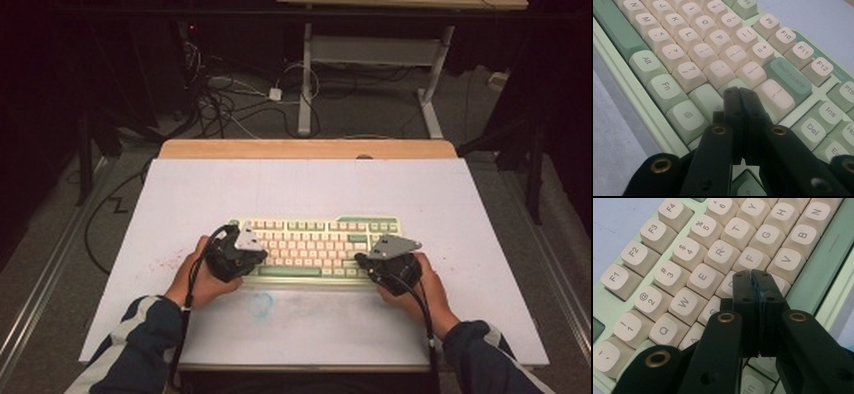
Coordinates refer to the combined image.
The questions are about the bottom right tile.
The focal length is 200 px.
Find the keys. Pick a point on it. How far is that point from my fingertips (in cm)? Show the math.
Where the fingertips would meet: pixel (749, 291), depth ≈ 10.8 cm
Keys: pixel (720, 252), depth ≈ 15.2 cm
Forward = object depth - fingertip depth = 15.2 - 10.8 = 4.4 cm
Right of the fingertips ≈ -2.0 cm
Down from the fingertips ≈ -3.2 cm
Total distance = √(forward² + right² + down²) = √(4.4² + (-2.0)² + (-3.2)²) = 5.8 cm
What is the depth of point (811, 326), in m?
0.075
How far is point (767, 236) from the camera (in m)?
0.152
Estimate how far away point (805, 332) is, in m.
0.071
